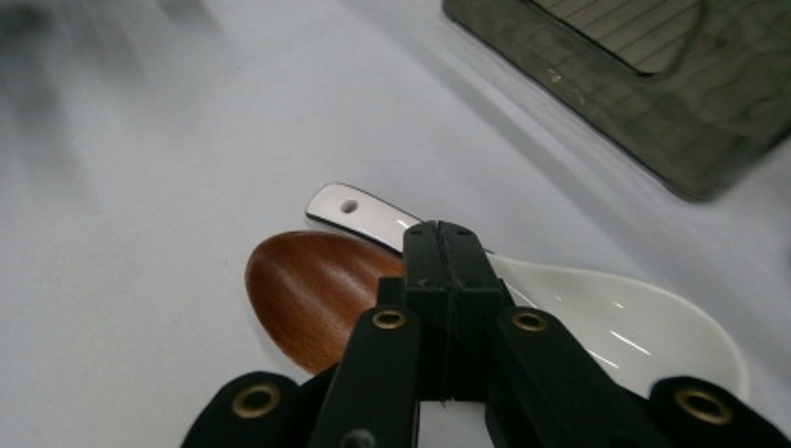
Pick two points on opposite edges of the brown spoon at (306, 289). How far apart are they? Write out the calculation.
Real size: about 3.2 cm
Edges: (273, 337), (345, 237)
Size in the image = sqrt((345 - 273)^2 + (337 - 237)^2) = 123 px
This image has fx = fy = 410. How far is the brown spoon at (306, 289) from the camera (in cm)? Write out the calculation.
Depth = focal length * real size / size in the image = 410 * 3.2 / 123 = 10.7 cm
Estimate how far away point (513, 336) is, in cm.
6.4
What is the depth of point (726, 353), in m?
0.083
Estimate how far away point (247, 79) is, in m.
0.193
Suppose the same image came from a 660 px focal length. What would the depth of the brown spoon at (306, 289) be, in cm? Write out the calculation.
Depth = focal length * real size / size in the image = 660 * 3.2 / 123 = 17.2 cm
